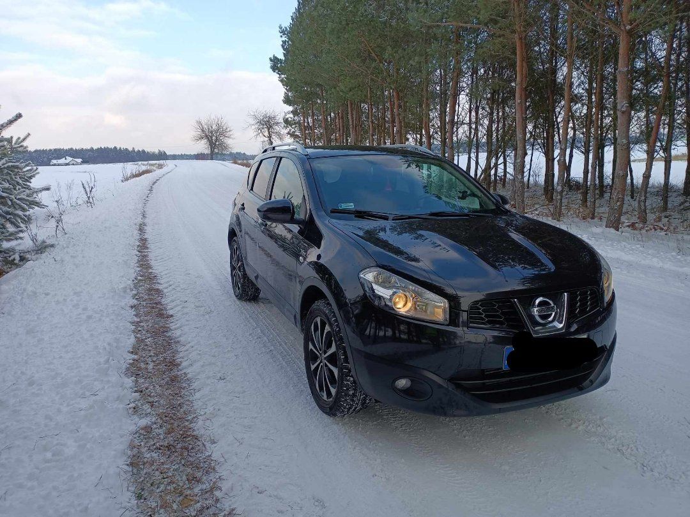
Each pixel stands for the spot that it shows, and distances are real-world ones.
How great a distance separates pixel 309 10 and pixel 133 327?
2331 centimetres

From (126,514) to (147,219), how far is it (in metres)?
11.4

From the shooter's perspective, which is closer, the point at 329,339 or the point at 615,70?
the point at 329,339

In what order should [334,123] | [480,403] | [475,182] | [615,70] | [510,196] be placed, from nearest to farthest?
1. [480,403]
2. [475,182]
3. [615,70]
4. [510,196]
5. [334,123]

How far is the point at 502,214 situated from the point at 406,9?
15.5m

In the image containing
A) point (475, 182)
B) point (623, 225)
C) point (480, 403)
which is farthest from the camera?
point (623, 225)

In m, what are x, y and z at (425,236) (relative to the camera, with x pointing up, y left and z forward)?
(0.15, -0.54, 3.09)

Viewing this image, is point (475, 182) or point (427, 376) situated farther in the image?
point (475, 182)

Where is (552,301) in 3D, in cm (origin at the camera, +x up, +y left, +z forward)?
(-24, -115, 256)

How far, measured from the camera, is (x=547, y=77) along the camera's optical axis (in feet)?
64.8

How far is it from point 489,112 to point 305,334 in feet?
80.0

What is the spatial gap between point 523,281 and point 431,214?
123cm

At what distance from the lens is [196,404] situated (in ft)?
11.0

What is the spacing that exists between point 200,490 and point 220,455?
0.30 meters

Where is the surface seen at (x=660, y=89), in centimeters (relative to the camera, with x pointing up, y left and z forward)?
(617, -1146, 1680)

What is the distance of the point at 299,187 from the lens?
396cm

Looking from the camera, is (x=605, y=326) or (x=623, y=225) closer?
(x=605, y=326)

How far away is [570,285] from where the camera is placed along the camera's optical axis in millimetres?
2633

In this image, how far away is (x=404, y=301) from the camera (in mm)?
2551

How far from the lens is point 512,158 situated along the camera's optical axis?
30984 millimetres

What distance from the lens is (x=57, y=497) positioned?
2.43m

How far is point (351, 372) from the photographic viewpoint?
2.83m

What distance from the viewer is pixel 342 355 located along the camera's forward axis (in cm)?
287
